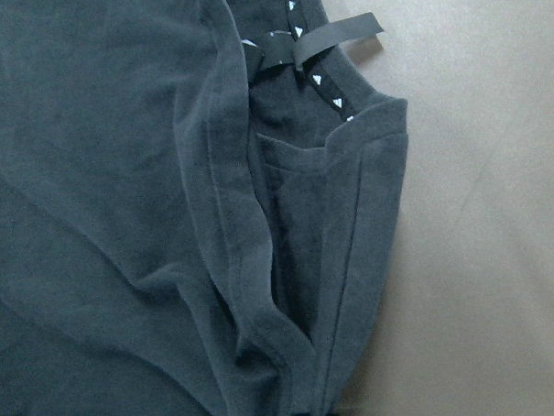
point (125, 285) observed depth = 9.7 inches
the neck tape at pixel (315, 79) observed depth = 9.7 inches
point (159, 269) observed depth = 9.4 inches
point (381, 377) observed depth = 8.4 inches
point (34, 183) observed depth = 11.1 inches
